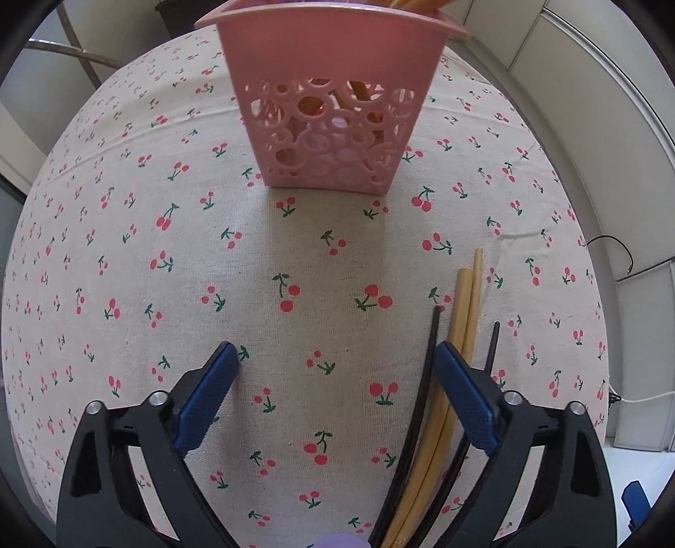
The black stick at (428, 367) vs the pink holder at (333, 101), which is nearer the lens?

pink holder

Could you estimate how far the worktop at (126, 261) is from the camera? (Unit: mm) Digits only.

119

camera to the loose chopsticks at (462, 312) distance pls
(Unit: mm) Digits only.

119

How far does the camera sit from the surface at (311, 173)? (Unit: mm) Digits only.

122

Is the surface at (275, 359) more remote from the camera than the surface at (298, 76)? True or false?

true

The loose chopsticks at (462, 312) to the black stick at (428, 367), how far? (Unit: mm) Digits only.

32

